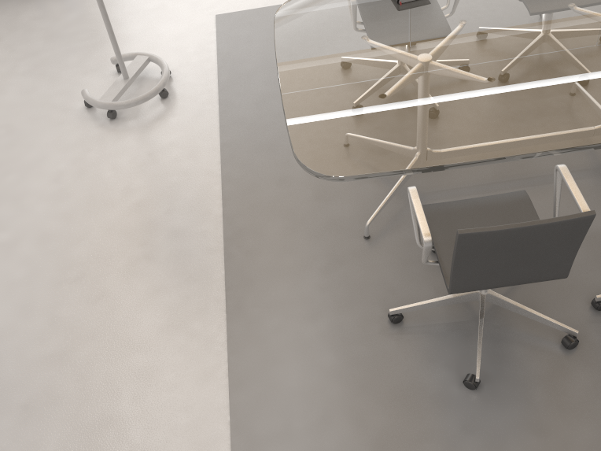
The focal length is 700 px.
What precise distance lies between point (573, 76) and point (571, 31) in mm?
312

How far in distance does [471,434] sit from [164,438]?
1154mm

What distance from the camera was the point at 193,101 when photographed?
13.5 feet

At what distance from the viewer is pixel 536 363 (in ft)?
8.93

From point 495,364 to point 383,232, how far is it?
0.82 metres

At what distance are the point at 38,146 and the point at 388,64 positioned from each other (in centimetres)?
217

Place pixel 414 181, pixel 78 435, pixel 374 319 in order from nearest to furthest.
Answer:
pixel 78 435
pixel 374 319
pixel 414 181

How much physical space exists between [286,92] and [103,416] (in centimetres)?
150

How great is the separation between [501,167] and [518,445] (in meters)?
1.45

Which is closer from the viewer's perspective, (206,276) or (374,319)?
(374,319)

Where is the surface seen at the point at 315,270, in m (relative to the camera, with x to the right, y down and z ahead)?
(0.07, 0.20, 3.15)

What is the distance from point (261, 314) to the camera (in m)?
3.01

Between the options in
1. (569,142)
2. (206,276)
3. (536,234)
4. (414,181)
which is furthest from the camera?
(414,181)

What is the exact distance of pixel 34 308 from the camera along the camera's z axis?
3.17 meters

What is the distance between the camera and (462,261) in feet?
7.54

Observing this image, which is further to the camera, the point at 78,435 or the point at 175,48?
the point at 175,48

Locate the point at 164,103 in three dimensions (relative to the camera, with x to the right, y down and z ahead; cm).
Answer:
(-81, -73, 414)

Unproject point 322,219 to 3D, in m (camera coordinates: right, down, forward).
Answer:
(0.10, -0.03, 3.36)

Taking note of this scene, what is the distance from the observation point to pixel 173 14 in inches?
190

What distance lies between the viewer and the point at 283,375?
2794 mm

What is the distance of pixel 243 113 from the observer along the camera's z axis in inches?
157

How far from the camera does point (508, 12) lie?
3089 mm

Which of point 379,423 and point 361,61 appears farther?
point 361,61
